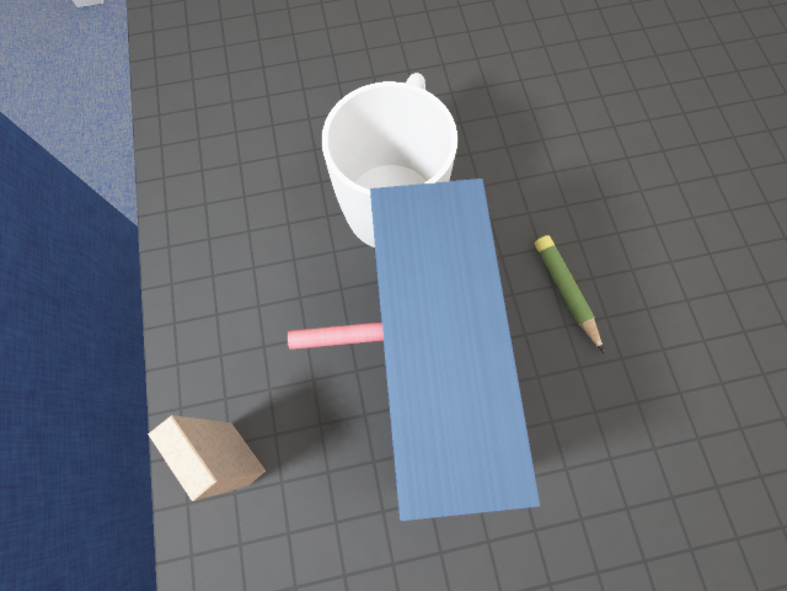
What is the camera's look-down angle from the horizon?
72 degrees
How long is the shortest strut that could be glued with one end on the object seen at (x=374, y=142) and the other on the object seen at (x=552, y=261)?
2.8 inches
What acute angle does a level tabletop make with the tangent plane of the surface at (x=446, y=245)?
0 degrees
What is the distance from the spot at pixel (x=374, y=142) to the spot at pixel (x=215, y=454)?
8.7 inches
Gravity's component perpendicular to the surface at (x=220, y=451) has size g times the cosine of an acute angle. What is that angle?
90 degrees
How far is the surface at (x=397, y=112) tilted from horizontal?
89 degrees
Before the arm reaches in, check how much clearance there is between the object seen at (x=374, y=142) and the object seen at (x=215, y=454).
5.8 inches
